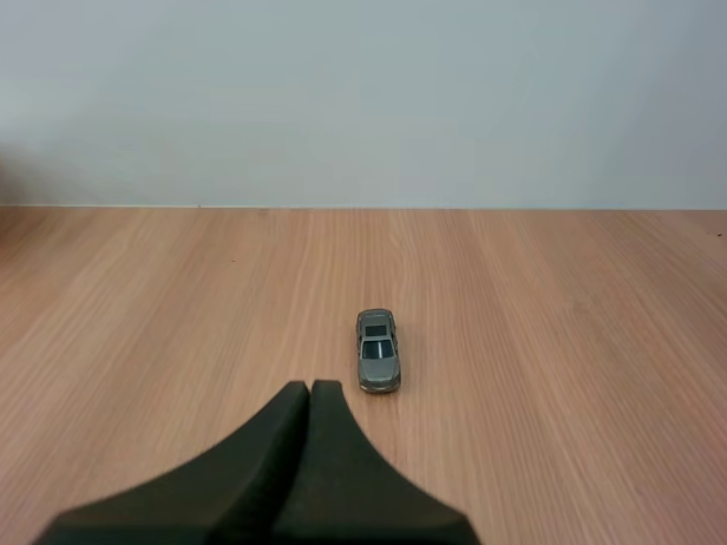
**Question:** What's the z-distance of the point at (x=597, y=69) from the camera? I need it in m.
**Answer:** About 0.405 m.

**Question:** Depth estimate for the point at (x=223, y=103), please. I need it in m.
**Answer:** About 0.427 m.

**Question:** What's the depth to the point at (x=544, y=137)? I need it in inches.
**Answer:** About 17.3 in.

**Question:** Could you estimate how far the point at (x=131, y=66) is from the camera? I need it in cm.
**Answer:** About 41.0 cm.

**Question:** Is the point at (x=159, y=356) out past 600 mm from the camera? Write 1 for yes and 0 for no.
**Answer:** 0

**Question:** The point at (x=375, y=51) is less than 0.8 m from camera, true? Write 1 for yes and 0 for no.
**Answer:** 1

